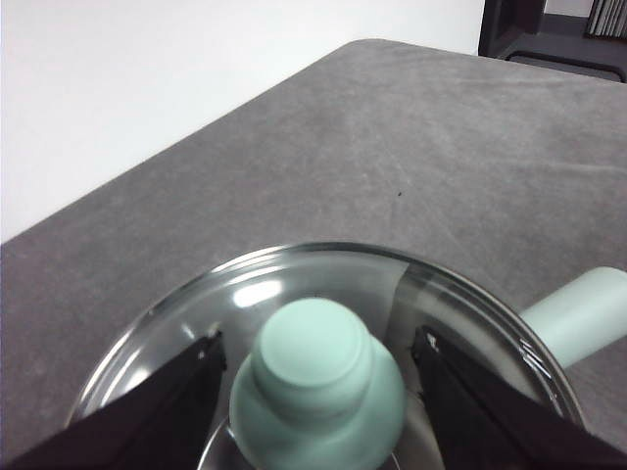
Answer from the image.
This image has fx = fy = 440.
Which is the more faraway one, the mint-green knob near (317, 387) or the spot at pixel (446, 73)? spot at pixel (446, 73)
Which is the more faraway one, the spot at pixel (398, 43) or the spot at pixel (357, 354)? spot at pixel (398, 43)
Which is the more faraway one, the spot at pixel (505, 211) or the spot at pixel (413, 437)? spot at pixel (505, 211)
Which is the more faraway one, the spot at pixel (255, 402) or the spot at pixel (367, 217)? spot at pixel (367, 217)
